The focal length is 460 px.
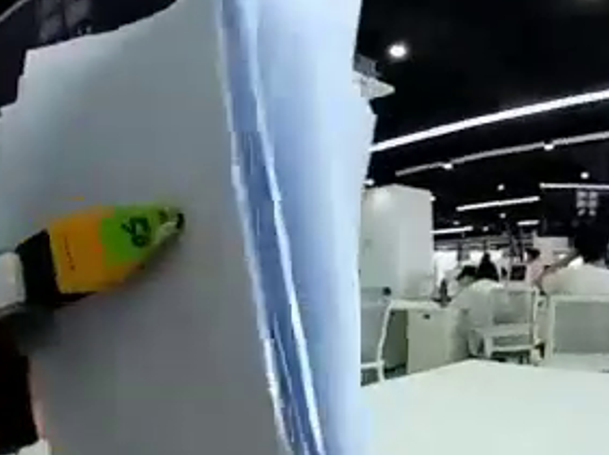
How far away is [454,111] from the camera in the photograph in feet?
14.326

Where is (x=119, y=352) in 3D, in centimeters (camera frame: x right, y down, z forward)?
(-6.9, 4.7, 15.6)

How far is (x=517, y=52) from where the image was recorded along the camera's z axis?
330.5cm

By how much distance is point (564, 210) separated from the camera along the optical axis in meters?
2.601

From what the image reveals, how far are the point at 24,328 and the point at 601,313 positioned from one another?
7.645 ft

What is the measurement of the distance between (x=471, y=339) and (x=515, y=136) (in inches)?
107.57

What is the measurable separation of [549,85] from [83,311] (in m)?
4.485

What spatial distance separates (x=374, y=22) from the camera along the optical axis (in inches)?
122.85

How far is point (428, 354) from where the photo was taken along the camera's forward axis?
3474 millimetres

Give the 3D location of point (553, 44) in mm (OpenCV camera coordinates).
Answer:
(2047, -1532, 3094)

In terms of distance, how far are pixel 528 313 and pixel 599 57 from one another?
2.298 metres

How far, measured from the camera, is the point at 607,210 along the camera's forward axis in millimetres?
2559

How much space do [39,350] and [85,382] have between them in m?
0.034

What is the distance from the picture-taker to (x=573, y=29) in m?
2.841

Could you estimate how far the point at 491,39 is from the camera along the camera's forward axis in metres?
3.189

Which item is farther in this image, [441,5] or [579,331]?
[441,5]

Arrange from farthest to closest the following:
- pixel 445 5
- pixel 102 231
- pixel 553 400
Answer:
1. pixel 445 5
2. pixel 553 400
3. pixel 102 231

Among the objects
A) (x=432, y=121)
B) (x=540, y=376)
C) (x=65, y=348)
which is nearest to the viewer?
(x=65, y=348)

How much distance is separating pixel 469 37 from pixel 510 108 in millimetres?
1094

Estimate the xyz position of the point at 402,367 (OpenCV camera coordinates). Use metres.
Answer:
(0.891, 1.225, 3.842)

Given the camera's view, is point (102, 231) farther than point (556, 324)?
No

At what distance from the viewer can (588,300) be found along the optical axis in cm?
188.4

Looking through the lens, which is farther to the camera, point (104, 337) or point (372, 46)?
point (372, 46)
